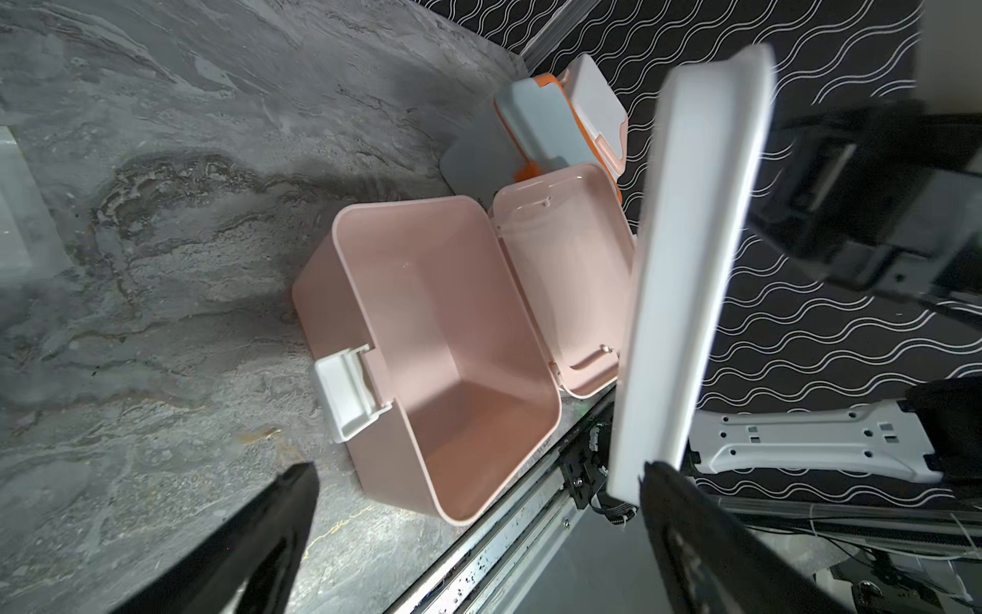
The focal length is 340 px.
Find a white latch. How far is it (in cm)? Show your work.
Pixel: (349, 374)
Edges: (340, 351), (366, 426)
Size in the image = √((366 − 340)² + (426 − 351)²) = 79 px
True size ≈ 4.5 cm
Distance from the camera = focal length × true size ÷ size in the image = 340 × 4.5 ÷ 79 = 19.4 cm
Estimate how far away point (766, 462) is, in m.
0.378
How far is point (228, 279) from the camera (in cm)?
28.5
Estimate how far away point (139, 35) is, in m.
0.294
